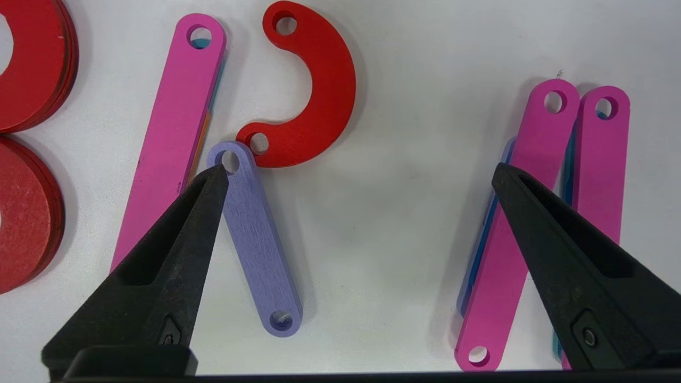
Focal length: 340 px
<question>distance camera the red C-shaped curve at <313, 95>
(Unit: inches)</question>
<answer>5.6</answer>
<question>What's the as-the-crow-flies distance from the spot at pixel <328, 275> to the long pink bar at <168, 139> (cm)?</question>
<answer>8.9</answer>
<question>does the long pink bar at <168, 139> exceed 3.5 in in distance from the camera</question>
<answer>yes</answer>
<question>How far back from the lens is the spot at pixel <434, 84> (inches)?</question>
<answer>5.9</answer>
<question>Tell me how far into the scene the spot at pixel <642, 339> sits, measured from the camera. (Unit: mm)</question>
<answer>61</answer>
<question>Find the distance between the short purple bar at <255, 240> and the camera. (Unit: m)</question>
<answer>0.146</answer>
